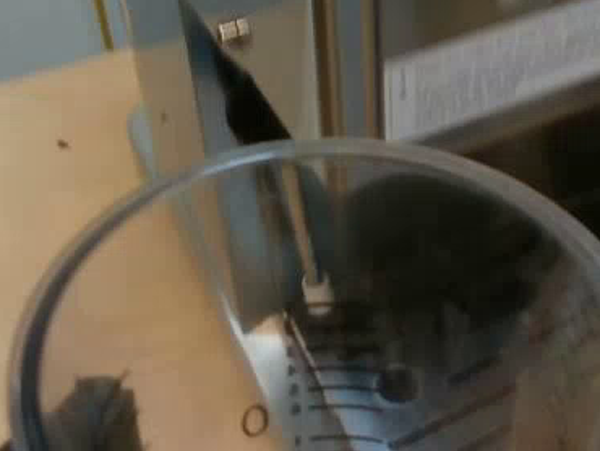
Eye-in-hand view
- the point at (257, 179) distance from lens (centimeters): 10.0
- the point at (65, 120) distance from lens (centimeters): 61.5
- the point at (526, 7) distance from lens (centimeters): 22.0
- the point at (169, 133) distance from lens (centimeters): 43.2
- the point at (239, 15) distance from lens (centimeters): 26.5
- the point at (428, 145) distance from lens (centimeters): 23.6
